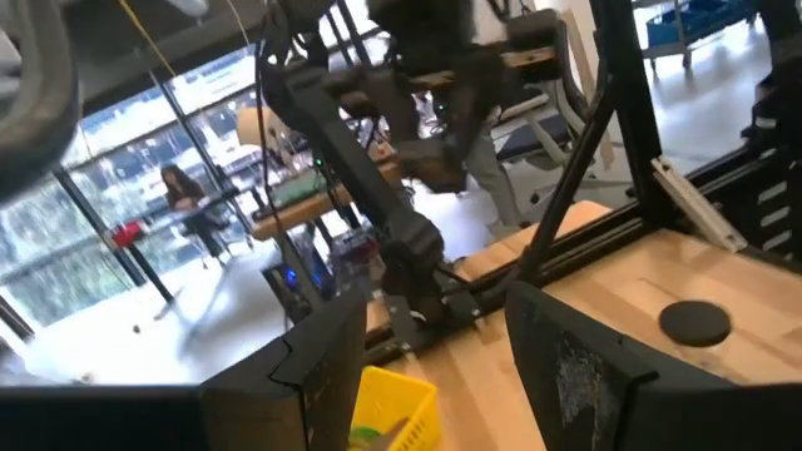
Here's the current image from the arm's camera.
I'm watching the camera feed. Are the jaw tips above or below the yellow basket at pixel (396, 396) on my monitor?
In the image, the jaw tips are above the yellow basket at pixel (396, 396).

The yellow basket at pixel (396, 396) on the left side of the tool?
Yes

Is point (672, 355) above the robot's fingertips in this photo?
No.

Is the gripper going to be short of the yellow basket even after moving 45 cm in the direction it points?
No

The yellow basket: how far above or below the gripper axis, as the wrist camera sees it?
Nudge it 28.2 cm down.

